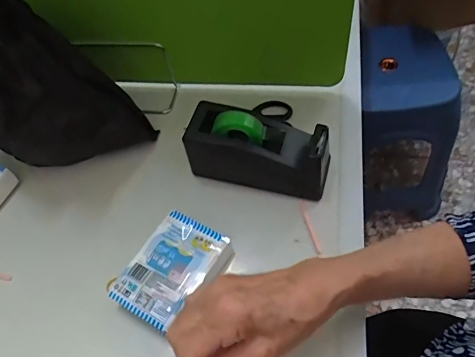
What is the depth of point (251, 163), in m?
0.41
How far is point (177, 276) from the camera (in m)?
0.39
